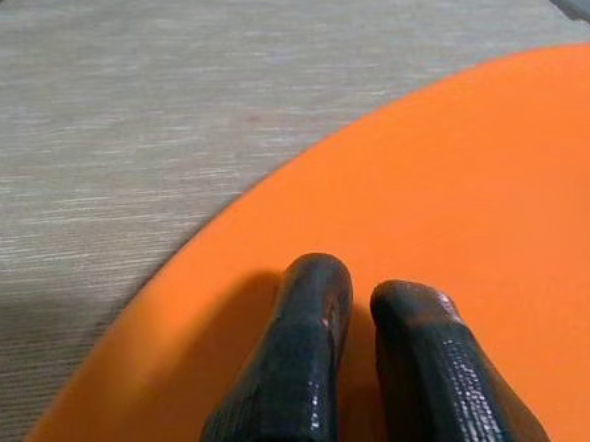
Operator: Estimate depth: the spot at (422,208). In cm, please. Digits only.
Robot: 13
Operator: Estimate depth: the spot at (218,248). In cm, please. Digits only.
Robot: 13
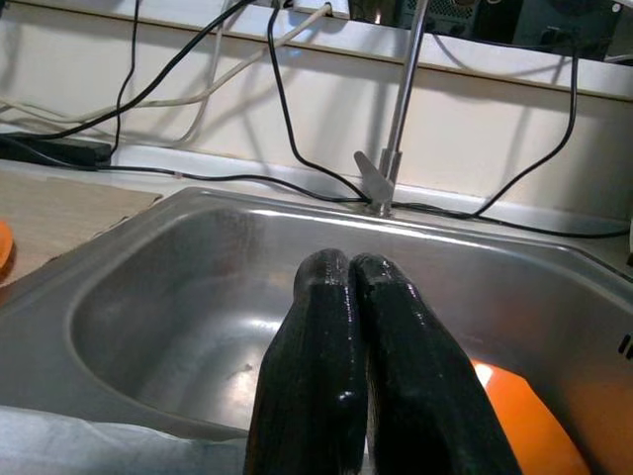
Operator: Estimate depth: the spot at (387,276). In cm, please. Digits only.
Robot: 8
Operator: Estimate depth: the spot at (497,39). In cm, please. Digits only.
Robot: 58
